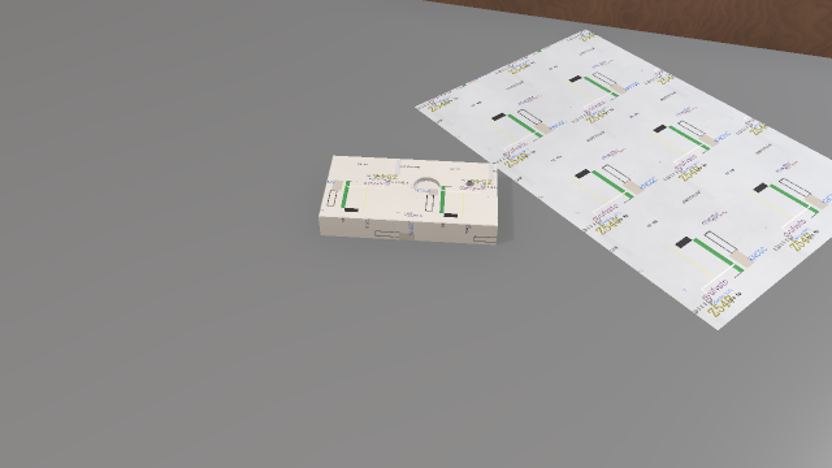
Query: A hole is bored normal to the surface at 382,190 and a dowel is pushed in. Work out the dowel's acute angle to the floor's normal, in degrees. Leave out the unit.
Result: 0
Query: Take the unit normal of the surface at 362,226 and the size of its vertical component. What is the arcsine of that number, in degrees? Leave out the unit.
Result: 0
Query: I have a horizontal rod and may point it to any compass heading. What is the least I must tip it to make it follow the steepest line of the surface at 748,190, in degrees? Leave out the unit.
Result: 0
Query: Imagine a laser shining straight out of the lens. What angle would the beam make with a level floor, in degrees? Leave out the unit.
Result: 45
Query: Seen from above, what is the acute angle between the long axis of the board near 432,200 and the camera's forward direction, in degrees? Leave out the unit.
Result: 87
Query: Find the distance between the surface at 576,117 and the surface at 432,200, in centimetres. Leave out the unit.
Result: 17
